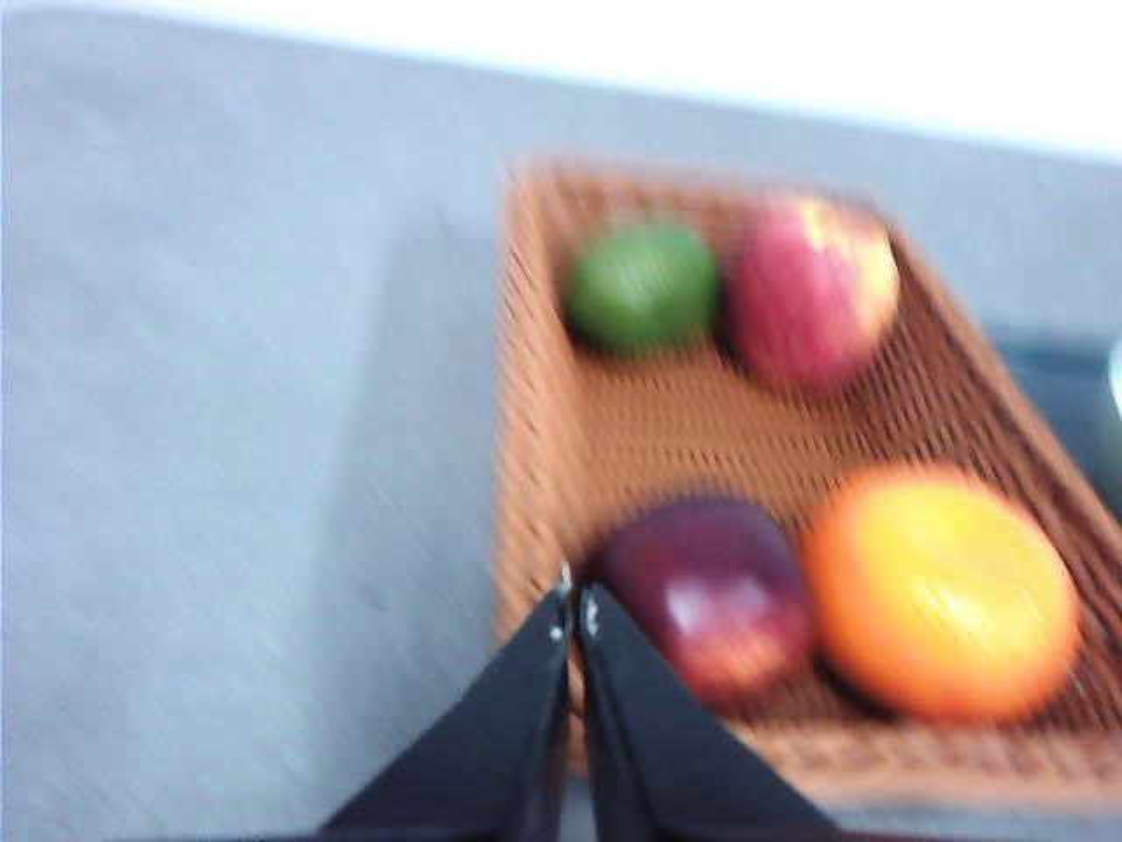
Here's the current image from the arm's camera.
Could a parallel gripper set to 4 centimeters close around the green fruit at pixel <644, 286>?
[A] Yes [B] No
B
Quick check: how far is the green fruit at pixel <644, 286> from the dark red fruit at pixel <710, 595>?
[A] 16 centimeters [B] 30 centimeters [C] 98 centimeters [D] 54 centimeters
A
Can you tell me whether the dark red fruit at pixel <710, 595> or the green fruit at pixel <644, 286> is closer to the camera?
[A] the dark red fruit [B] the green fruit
A
